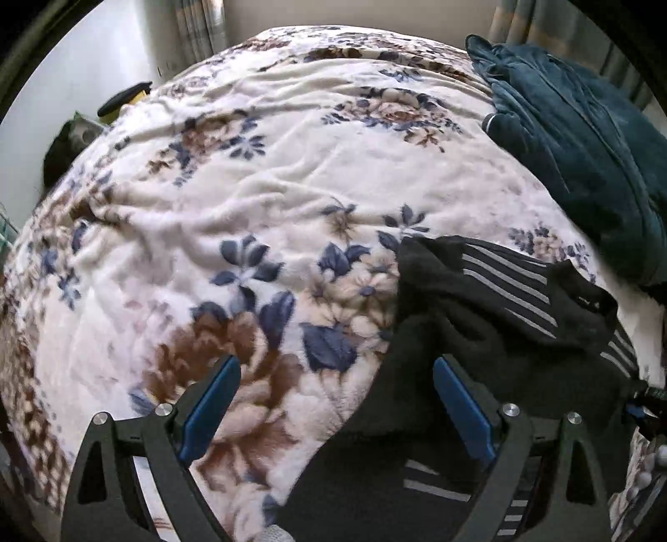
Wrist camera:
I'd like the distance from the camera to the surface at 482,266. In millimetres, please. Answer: 226 mm
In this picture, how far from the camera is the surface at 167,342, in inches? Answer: 7.4 in
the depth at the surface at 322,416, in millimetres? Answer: 176 mm
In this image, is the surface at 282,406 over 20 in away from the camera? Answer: no
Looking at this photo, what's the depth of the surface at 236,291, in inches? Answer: 8.3 in
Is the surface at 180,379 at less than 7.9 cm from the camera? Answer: no
